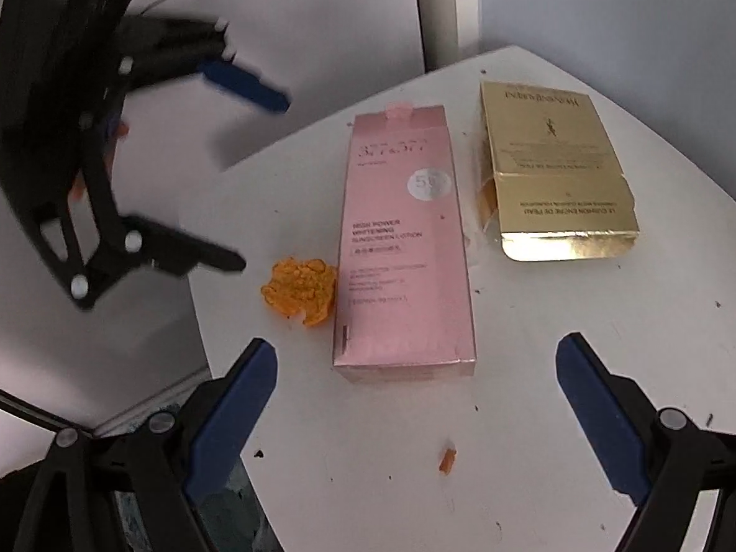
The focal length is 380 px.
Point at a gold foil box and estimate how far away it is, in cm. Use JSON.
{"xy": [556, 177], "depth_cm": 18.5}
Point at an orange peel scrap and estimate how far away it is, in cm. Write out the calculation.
Location: (301, 290)
Opposite edges: (288, 319), (314, 258)
Size in pixels = sqrt((314 - 288)^2 + (319 - 258)^2) = 66 px
Physical size: about 3.5 cm
Distance from the camera = focal length * physical size / size in pixels = 380 * 3.5 / 66 = 20.2 cm
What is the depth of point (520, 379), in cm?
16.4
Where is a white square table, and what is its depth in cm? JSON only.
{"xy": [636, 360], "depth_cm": 15.9}
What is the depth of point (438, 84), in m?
0.286
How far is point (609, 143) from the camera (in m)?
0.195
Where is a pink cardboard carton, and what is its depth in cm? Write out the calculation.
Location: (404, 242)
Opposite edges: (340, 238), (463, 238)
Size in pixels = 463 - 340 = 123 px
Physical size: about 5.6 cm
Distance from the camera = focal length * physical size / size in pixels = 380 * 5.6 / 123 = 17.3 cm
